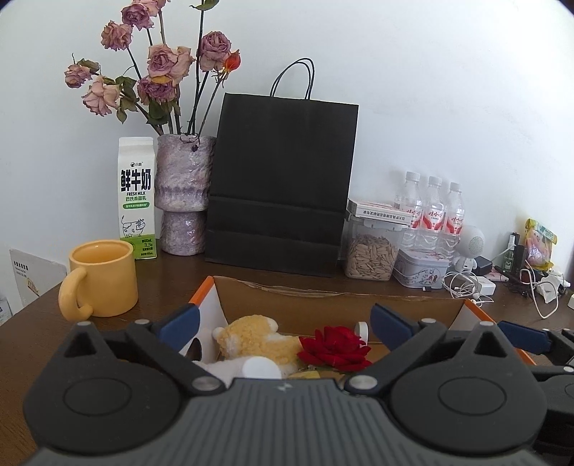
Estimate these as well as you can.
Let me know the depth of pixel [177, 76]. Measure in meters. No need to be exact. 0.35
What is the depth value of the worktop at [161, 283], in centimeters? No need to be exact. 40
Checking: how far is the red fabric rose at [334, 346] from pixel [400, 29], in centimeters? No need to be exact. 71
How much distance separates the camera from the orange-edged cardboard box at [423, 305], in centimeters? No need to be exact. 29
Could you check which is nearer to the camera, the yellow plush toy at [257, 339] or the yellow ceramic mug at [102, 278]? yellow plush toy
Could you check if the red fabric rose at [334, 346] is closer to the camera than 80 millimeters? no
